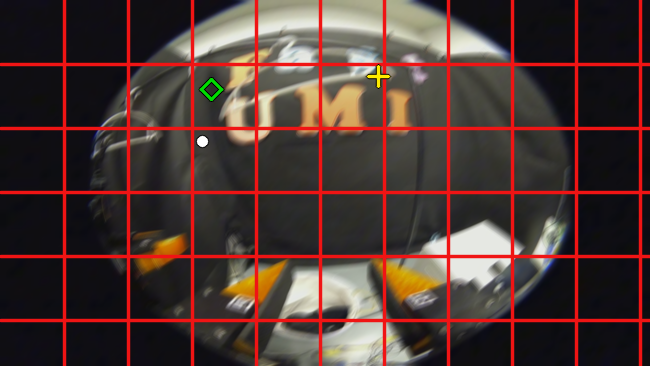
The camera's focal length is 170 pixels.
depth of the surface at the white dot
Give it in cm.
77.1

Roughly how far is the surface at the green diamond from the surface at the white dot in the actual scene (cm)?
39.5

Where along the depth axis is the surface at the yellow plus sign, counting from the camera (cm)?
72.6

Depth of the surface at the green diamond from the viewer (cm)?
65.0

